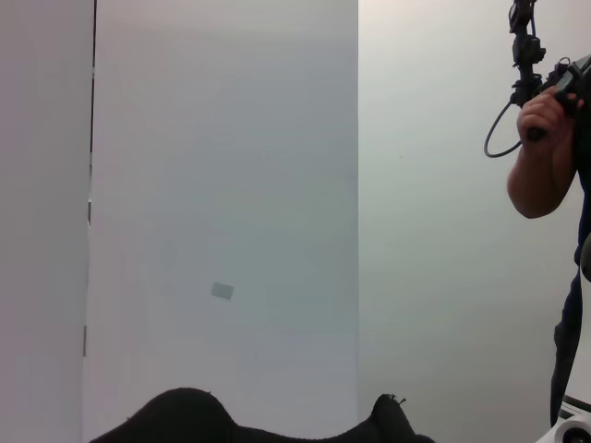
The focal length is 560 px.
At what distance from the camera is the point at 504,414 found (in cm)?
167.3

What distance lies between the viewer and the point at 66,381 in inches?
31.13

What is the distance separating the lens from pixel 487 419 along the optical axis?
1691mm

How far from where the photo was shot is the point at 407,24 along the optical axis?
1741 millimetres

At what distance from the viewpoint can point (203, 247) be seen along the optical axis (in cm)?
83.5

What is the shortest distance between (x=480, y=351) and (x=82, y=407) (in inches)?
48.43

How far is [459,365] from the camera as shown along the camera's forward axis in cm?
171.1

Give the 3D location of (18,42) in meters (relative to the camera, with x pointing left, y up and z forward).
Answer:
(0.318, 0.213, 0.668)

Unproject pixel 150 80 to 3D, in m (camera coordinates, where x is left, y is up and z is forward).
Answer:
(0.207, 0.214, 0.845)

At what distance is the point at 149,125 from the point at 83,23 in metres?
0.17

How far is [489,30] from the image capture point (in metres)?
1.66

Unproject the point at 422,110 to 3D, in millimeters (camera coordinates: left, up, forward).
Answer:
(-409, 350, 1739)

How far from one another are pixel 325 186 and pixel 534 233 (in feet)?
3.37

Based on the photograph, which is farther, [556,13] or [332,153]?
[556,13]

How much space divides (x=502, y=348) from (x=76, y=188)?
1.34 meters

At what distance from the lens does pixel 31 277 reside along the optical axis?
0.70 m

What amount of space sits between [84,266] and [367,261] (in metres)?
1.13

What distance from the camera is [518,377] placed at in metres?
1.66

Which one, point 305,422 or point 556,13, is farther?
point 556,13

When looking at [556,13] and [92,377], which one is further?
[556,13]

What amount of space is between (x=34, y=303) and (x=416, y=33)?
141.9cm
